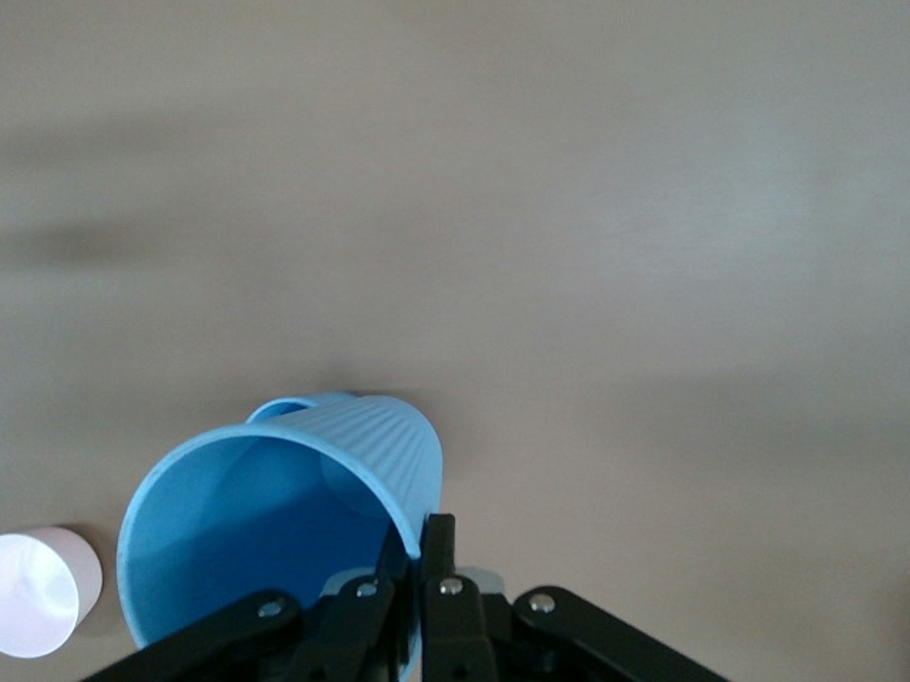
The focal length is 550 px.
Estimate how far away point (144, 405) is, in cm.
53.0
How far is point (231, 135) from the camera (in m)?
0.495
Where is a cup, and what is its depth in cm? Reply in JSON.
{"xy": [49, 567], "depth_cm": 52.7}
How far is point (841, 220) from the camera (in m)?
0.444
